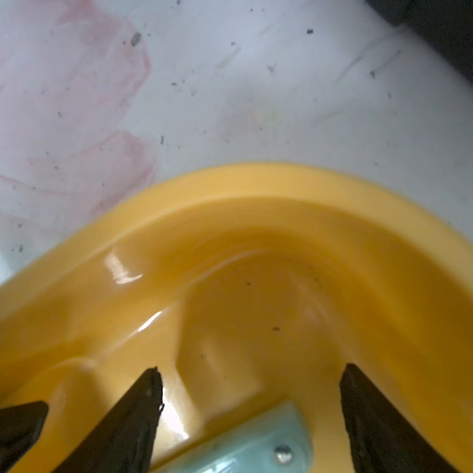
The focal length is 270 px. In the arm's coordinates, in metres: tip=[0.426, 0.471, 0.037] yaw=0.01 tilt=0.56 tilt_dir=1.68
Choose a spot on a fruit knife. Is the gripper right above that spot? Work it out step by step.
Fruit knife: at (242, 451)
Going straight down, the gripper lands at: (250, 369)
Error right in the image ~ -0.003 m
Error up in the image ~ -0.025 m
Image right, in the arm's axes = (cos(yaw), sin(yaw)) = (cos(0.01), sin(0.01)) = (1.000, 0.010)
Image up, in the arm's axes = (-sin(yaw), cos(yaw)) = (-0.010, 1.000)
Move = error right * image right + error up * image up = -0.003 * (1.000, 0.010) + (-0.025) * (-0.010, 1.000) = (-0.003, -0.025) m
New position = tip + move = (0.426, 0.471) + (-0.003, -0.025) = (0.423, 0.446) m
Length of the move = sqrt((-0.003)**2 + (-0.025)**2) = 0.025 m
Lined up (within 0.02 m)? 0.025 >= 0.02, so no
